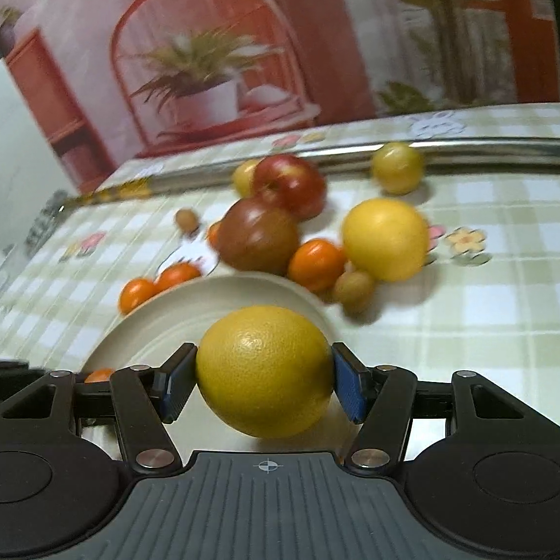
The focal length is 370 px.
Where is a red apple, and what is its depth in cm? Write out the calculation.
Pixel: (287, 182)
Edges: (255, 166), (325, 202)
Size in the image = √((325 − 255)² + (202 − 166)²) = 79 px
Actual size ≈ 7.1 cm
Depth = focal length × actual size ÷ size in the image = 370 × 7.1 ÷ 79 = 33.3 cm
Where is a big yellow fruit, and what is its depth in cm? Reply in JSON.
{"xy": [265, 372], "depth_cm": 11.6}
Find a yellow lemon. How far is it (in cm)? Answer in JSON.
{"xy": [396, 165], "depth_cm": 29.7}
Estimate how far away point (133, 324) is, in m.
0.28
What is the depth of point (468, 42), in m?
0.51
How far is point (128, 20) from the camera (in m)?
0.62
